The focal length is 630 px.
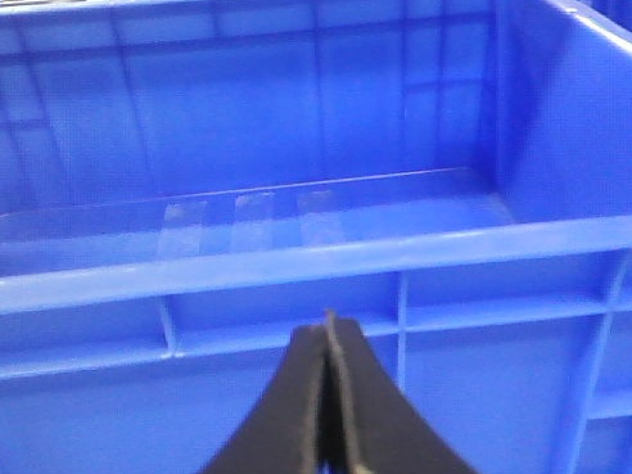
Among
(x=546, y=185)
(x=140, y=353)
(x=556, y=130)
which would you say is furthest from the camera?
(x=546, y=185)

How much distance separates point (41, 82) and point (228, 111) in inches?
5.18

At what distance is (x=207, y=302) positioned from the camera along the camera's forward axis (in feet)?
0.59

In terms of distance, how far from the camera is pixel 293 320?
0.618ft

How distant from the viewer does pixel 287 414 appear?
0.275ft

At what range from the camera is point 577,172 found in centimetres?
35.5

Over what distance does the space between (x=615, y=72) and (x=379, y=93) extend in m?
0.20

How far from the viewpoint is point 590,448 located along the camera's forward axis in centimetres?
24.4

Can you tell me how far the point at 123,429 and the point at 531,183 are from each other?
0.31 meters

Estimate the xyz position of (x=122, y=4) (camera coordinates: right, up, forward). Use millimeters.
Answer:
(-131, 157, 420)

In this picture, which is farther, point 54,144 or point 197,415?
point 54,144

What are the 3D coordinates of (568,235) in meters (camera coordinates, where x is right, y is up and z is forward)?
(0.072, 0.000, 0.181)

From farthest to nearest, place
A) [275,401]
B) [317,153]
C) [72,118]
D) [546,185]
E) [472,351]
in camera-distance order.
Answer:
1. [317,153]
2. [72,118]
3. [546,185]
4. [472,351]
5. [275,401]

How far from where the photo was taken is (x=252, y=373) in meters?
0.20

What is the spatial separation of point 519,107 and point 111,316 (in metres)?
0.33

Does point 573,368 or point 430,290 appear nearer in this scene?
point 430,290

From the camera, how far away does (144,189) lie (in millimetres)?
503

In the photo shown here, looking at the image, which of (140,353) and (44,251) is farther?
(44,251)

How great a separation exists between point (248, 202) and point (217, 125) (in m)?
0.07

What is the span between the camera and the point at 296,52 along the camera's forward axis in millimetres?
449

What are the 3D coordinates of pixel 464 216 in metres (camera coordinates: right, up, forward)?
(0.110, 0.015, 0.471)

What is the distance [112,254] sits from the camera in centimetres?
46.1

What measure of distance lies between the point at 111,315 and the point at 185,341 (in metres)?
0.02
